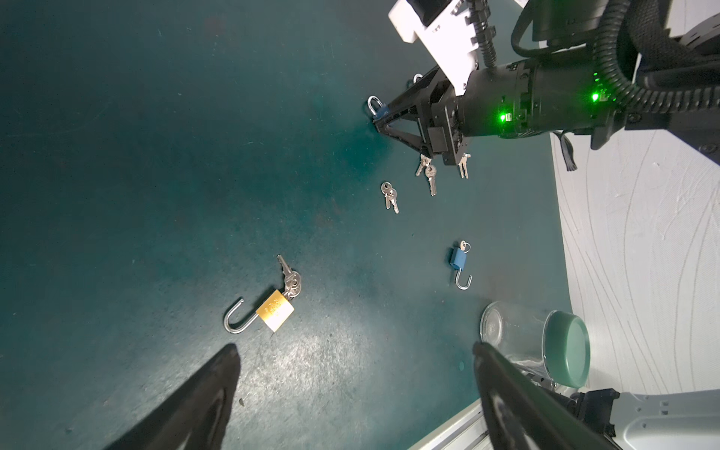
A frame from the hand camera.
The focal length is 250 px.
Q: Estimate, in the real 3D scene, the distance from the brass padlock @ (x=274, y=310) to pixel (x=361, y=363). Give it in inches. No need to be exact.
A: approximately 5 inches
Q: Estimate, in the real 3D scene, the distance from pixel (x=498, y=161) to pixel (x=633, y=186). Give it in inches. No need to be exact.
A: approximately 13 inches
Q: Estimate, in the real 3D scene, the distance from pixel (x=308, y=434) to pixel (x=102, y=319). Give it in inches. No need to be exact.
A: approximately 8 inches
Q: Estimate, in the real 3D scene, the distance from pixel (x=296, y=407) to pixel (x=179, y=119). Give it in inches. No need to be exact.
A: approximately 10 inches
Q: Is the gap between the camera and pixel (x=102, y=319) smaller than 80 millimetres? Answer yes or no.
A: no
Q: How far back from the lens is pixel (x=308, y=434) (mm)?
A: approximately 238 millimetres
